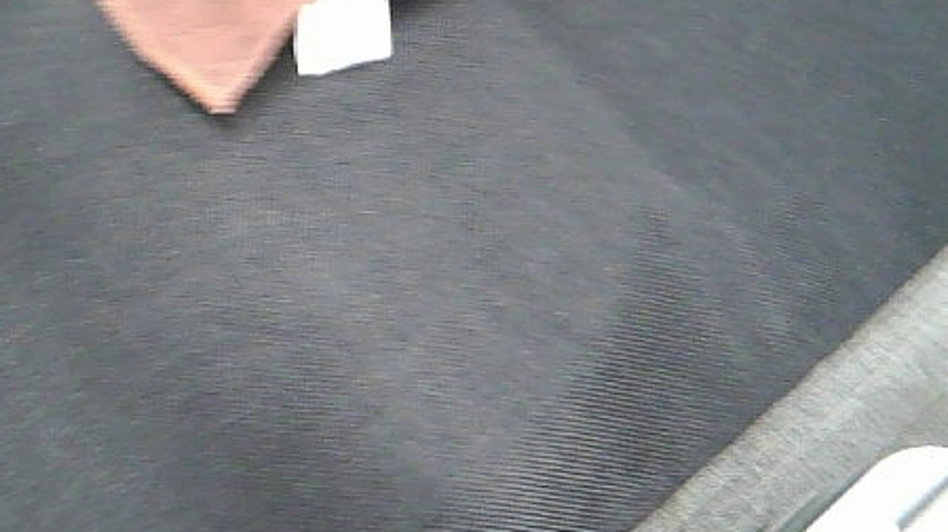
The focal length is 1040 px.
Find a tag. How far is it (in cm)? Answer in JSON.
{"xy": [345, 32], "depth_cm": 36.8}
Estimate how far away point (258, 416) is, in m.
0.332
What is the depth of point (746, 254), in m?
0.356
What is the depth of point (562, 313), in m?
0.346
